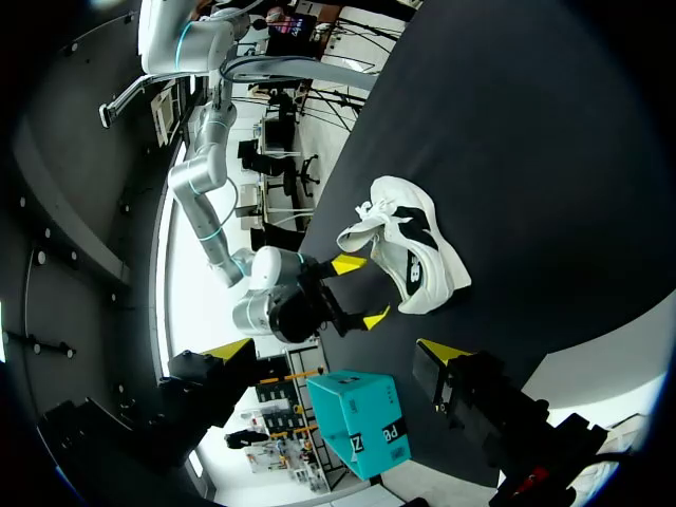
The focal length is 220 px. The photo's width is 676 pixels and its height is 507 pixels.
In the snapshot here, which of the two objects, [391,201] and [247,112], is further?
[247,112]

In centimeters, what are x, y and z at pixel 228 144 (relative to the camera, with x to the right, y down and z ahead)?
(-247.2, -265.1, 423.0)

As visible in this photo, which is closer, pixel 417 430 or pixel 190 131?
pixel 417 430

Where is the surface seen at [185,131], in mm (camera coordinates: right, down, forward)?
(-3429, -2908, 3600)

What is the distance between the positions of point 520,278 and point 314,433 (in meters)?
3.542

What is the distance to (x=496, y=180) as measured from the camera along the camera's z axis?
0.789 feet

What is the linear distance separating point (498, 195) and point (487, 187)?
0.073ft

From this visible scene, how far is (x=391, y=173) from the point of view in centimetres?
46.7

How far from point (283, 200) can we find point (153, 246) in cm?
248.6

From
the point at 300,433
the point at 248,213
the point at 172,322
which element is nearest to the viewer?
the point at 300,433

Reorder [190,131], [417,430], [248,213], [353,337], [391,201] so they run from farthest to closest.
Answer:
[190,131], [248,213], [353,337], [417,430], [391,201]

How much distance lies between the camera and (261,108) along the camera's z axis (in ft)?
13.272

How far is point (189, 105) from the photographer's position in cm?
347.5

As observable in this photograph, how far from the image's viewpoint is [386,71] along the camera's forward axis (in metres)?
0.401

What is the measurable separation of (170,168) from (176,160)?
0.913 ft

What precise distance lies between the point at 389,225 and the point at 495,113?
253 millimetres

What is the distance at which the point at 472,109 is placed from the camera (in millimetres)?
243

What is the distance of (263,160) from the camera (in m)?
2.963

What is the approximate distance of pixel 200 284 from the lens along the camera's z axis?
2.972 metres

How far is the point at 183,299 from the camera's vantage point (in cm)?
279.9

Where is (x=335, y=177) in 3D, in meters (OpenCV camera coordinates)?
(-0.002, -0.282, 0.743)

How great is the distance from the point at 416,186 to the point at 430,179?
0.099 ft

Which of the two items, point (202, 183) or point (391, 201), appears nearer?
point (391, 201)
